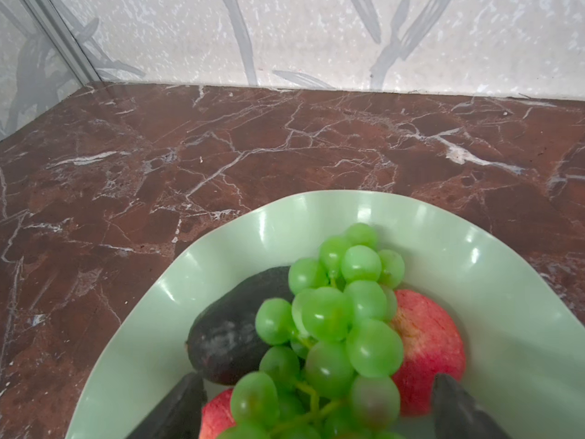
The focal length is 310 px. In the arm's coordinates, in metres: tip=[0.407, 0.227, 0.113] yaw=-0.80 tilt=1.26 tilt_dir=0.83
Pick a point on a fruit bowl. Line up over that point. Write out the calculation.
Fruit bowl: at (503, 314)
Going straight down, the gripper lands at: (321, 411)
Gap right in the image ≈ 0.085 m
Gap up in the image ≈ 0.040 m
Image right, in the arm's axes = (cos(yaw), sin(yaw)) = (cos(-0.80), sin(-0.80)) = (0.697, -0.717)
Image up, in the arm's axes = (-sin(yaw), cos(yaw)) = (0.717, 0.697)
Move = gap right · image right + gap up · image up = 0.085 · (0.697, -0.717) + 0.040 · (0.717, 0.697) = (0.088, -0.033) m
Goal = tip + move = (0.407, 0.227) + (0.088, -0.033) = (0.495, 0.194) m
Distance to move = √(0.088² + (-0.033)²) = 0.094 m
Lined up already (within 0.02 m)? 0.094 ≥ 0.02, so no
